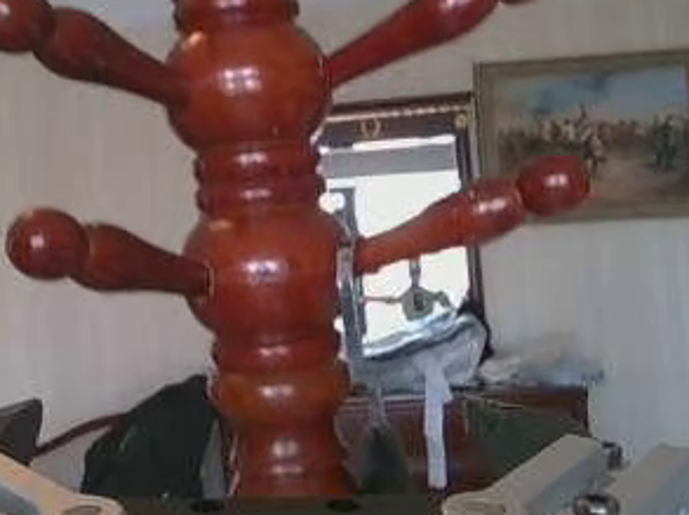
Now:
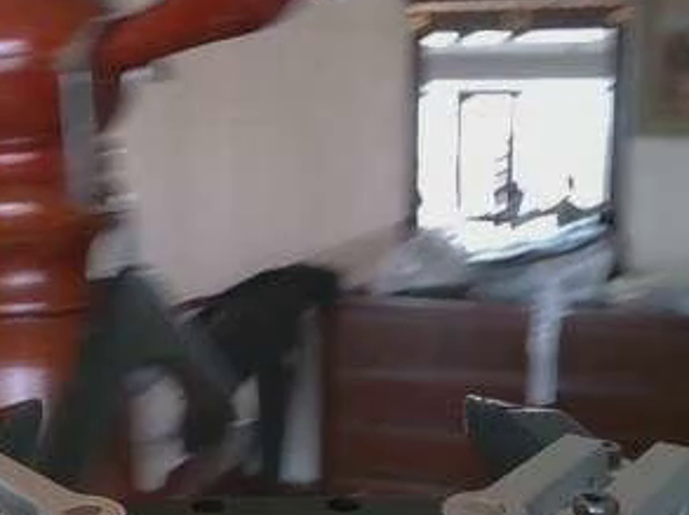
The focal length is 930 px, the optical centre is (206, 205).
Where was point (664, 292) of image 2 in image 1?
[532, 369]
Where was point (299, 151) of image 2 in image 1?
hidden
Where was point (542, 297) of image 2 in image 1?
[430, 384]
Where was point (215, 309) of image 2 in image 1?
[123, 426]
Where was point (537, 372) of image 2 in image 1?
[435, 454]
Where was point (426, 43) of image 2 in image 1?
hidden
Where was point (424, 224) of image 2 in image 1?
hidden
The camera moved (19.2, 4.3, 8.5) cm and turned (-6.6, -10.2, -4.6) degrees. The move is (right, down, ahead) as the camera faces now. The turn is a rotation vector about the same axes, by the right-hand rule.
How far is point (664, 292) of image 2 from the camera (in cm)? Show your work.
Same point in image 1: (532, 369)
Lens distortion: small
Without the rotation = (532, 369) rotated by (6.6, 10.2, 4.6) degrees = (714, 303)
Shift in x = 714 - 664 = 50 px
Pixels from centre = 714 - 206 = 508 px
Depth = (focal length · move right - pixels from centre · move ahead) / shift = (930 · 19.2 - 508 · 8.5) / 50 = (17856 - 4318) / 50 = 13538 / 50 = 270.8 cm
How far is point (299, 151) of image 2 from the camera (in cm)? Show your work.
Same point in image 1: hidden, so can't triangulate
Estimated depth ≈ 346.8 cm
